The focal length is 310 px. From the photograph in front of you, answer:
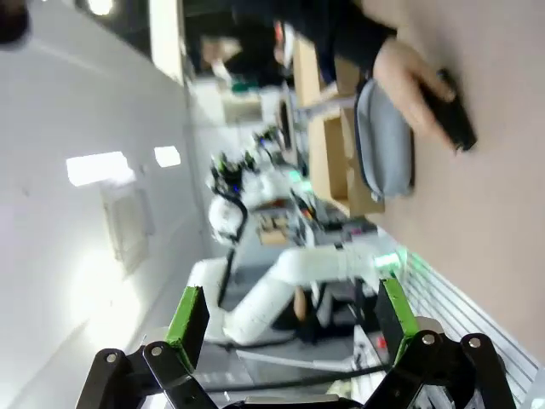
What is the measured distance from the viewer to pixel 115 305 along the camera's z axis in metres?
2.51

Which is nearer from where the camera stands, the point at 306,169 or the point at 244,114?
the point at 306,169

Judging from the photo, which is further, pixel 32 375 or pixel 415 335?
pixel 32 375

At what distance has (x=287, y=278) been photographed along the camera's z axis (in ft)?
2.99

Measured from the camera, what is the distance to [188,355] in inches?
4.15

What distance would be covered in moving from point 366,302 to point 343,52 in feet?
7.32

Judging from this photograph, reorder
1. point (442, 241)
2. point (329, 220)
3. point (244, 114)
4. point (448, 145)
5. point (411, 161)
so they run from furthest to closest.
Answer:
point (244, 114)
point (329, 220)
point (411, 161)
point (442, 241)
point (448, 145)

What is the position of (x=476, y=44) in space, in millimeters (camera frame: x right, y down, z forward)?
(241, -196, 273)

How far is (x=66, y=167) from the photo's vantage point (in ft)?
6.62

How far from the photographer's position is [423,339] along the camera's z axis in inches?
3.61

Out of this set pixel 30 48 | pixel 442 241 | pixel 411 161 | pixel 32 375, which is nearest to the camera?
pixel 442 241

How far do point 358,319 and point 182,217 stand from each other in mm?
3468

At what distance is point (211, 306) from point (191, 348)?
92.0 centimetres

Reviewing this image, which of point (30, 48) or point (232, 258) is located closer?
point (232, 258)

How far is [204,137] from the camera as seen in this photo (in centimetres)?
596.5

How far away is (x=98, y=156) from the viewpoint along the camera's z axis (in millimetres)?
2510

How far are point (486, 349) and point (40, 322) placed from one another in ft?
7.23

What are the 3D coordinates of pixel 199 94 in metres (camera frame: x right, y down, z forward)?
(-1.451, -2.320, 5.783)

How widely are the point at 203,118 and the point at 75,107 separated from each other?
12.776ft

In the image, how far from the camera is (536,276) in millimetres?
232

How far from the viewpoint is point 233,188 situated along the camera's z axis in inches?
42.22

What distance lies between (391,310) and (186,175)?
5.65 meters

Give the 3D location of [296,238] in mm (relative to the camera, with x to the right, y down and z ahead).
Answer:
(264, 299, 3371)
